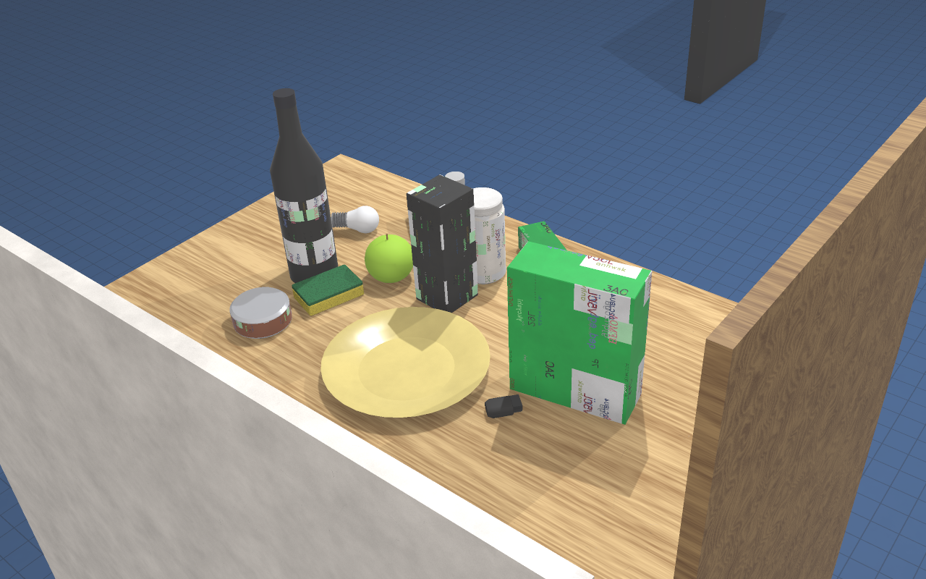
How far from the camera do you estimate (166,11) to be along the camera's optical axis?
4295 mm

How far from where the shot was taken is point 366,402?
1.207 m

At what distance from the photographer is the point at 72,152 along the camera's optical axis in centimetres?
320.6

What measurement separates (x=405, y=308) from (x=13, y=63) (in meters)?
3.231

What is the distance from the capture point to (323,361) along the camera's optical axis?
1263mm

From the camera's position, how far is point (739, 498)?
2.665ft

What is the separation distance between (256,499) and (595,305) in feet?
1.472

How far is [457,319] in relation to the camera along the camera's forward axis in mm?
1325

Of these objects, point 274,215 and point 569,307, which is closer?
point 569,307

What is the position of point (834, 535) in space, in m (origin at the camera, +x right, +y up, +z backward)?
(0.541, -0.358, -1.374)

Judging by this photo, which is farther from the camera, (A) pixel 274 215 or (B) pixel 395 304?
(A) pixel 274 215

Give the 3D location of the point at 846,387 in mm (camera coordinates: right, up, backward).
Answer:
(419, -107, -1032)

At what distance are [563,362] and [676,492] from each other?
203 millimetres

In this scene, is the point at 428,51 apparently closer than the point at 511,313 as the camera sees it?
No

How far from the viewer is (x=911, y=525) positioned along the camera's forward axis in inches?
70.44

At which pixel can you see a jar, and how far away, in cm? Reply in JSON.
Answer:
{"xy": [489, 235], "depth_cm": 136.5}

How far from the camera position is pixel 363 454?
0.689 metres

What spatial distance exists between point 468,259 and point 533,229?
6.44 inches

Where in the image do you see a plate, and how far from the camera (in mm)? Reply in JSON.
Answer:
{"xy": [405, 362], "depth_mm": 1279}
